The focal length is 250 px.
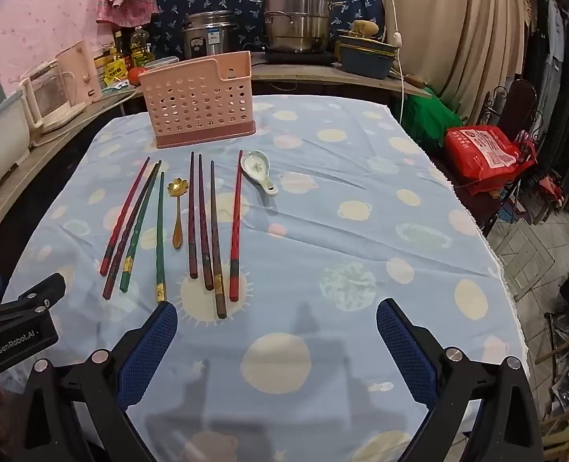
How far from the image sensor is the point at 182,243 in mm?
242

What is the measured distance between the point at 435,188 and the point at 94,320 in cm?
45.6

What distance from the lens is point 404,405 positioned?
0.447ft

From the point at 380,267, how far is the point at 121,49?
134.3cm

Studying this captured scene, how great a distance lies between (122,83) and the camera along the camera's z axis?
64.8cm

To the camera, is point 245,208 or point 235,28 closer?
point 245,208

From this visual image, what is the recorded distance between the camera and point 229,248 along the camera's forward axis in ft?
0.78

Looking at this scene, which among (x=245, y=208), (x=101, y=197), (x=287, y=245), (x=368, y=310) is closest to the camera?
(x=368, y=310)

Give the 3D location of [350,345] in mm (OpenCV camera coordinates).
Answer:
(52, 89, 174)

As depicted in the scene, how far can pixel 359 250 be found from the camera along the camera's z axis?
0.777ft

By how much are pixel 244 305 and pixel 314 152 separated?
0.26 metres

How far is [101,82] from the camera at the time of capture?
689 millimetres

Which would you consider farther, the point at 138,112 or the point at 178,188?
the point at 138,112

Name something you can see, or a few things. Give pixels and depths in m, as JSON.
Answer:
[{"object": "ceramic spoon", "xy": [257, 171], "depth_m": 0.321}]

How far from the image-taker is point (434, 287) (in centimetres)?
20.6

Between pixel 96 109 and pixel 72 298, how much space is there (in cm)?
60.5

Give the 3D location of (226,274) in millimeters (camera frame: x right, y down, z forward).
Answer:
(-52, 39, 219)

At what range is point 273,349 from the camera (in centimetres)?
17.3
